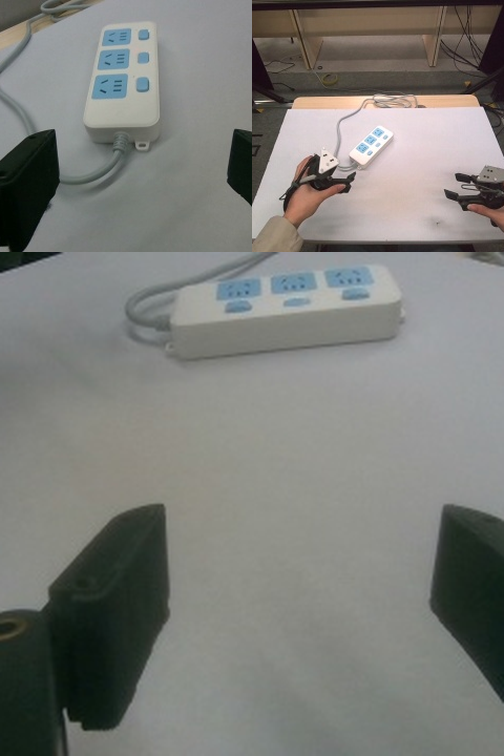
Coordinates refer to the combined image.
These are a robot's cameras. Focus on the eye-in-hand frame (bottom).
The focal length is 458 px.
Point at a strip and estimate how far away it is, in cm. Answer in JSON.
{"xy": [286, 311], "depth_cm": 31.3}
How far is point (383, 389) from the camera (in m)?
0.288
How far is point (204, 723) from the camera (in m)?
0.168
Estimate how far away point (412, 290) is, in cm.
37.1
